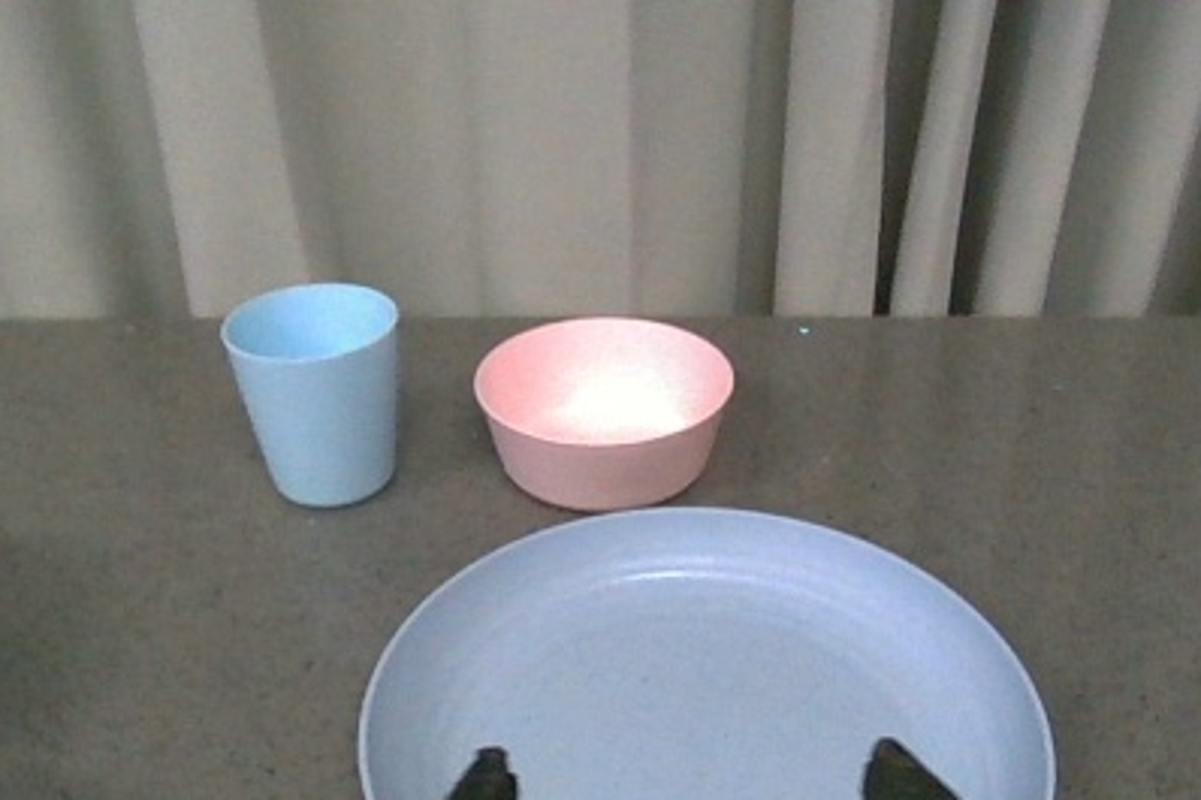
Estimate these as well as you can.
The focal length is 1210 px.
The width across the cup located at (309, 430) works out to 65mm.
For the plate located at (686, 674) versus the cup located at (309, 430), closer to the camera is the plate.
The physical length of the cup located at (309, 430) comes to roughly 102mm.
